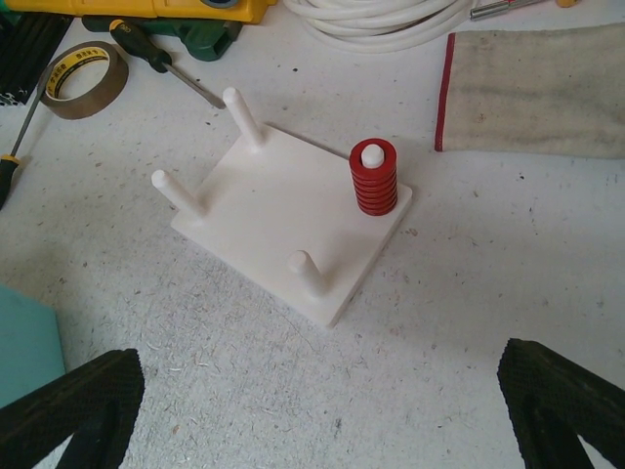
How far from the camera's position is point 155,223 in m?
0.334

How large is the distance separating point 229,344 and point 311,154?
0.160 meters

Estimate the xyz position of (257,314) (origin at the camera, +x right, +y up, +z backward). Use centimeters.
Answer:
(-3.9, -6.0, -28.0)

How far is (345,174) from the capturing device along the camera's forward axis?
0.977 ft

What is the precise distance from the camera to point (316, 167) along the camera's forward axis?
305mm

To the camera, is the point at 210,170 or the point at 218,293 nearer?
the point at 218,293

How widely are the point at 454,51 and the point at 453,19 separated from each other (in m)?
0.045

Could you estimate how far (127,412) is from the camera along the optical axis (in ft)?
0.294

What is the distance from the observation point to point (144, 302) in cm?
30.4

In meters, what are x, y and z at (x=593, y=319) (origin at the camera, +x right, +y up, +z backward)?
(0.176, -0.054, -0.234)

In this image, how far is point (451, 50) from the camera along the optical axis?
33.2 centimetres

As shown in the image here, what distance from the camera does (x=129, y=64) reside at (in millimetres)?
433

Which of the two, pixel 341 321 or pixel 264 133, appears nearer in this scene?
pixel 341 321

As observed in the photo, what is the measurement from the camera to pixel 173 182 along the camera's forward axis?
0.266 meters

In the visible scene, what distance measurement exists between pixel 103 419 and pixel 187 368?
0.204 meters

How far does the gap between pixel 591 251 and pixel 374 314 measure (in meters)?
0.150

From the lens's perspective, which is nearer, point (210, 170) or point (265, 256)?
point (265, 256)

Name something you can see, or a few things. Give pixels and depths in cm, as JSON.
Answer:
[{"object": "red spring", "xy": [373, 178], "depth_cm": 23.5}, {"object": "white peg board", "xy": [273, 210], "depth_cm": 29.7}, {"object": "worktop", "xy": [488, 284], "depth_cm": 25.5}]
